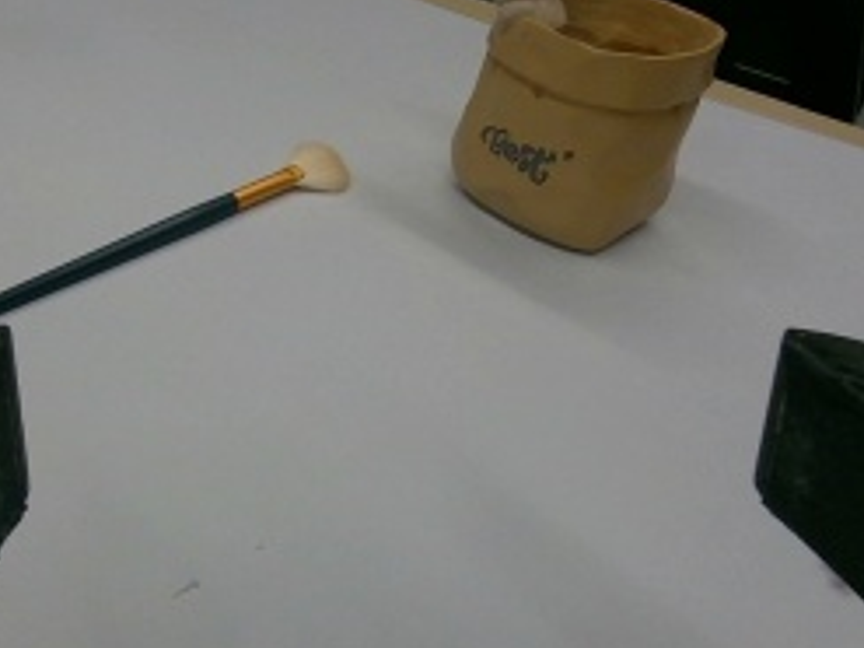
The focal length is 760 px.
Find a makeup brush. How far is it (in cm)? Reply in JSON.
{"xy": [316, 173], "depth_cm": 30.9}
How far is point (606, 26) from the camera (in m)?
0.29
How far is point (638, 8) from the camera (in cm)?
28.5
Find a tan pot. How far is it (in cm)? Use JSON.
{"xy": [589, 85], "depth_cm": 24.6}
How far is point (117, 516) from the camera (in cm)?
18.2
